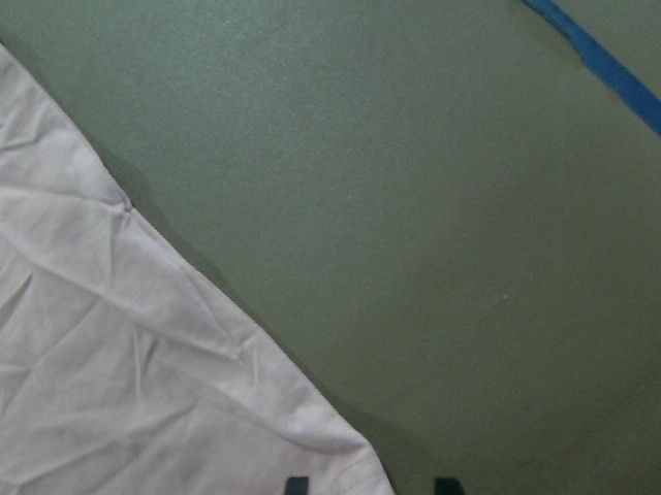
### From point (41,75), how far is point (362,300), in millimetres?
around 164 millimetres

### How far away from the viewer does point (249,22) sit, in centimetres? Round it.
around 20 centimetres

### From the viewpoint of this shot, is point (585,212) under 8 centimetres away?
no

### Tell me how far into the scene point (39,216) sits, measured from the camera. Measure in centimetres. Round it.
around 19 centimetres

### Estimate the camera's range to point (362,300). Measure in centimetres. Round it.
around 17 centimetres

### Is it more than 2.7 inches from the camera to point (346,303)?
yes

